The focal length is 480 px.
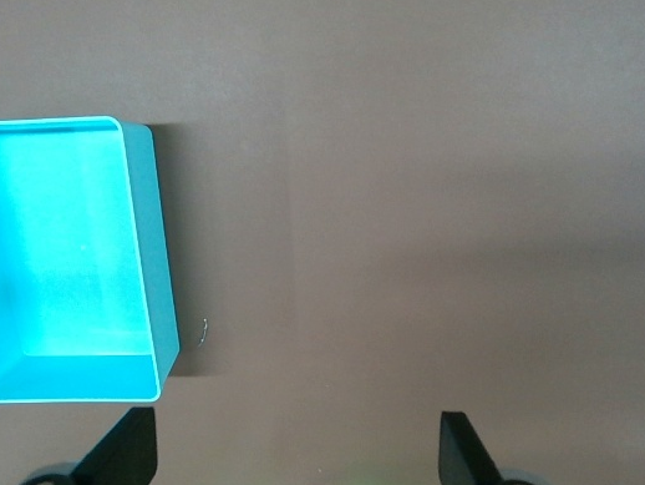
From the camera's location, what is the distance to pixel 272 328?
2.093 ft

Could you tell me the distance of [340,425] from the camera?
0.67 m

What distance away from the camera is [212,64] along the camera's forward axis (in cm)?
55.9

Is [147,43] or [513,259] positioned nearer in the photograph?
[147,43]

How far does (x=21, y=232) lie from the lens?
0.62 meters

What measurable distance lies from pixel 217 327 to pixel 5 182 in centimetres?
32.0

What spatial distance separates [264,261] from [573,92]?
1.364 feet

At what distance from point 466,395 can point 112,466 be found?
23.84 inches

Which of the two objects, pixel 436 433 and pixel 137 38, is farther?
pixel 436 433

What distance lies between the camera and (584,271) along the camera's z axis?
23.67 inches

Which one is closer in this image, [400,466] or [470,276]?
[470,276]

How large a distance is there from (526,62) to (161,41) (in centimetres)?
41.5

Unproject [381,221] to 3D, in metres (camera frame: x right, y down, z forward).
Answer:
(0.073, -0.026, 0.597)

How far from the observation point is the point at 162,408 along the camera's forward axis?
0.68 metres

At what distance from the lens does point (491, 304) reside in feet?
2.03

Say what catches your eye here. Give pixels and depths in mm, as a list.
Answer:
- turquoise bin (151, 263): 561 mm

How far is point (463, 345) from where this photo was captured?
24.93 inches

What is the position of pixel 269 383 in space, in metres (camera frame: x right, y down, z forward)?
(-0.073, 0.194, 0.658)
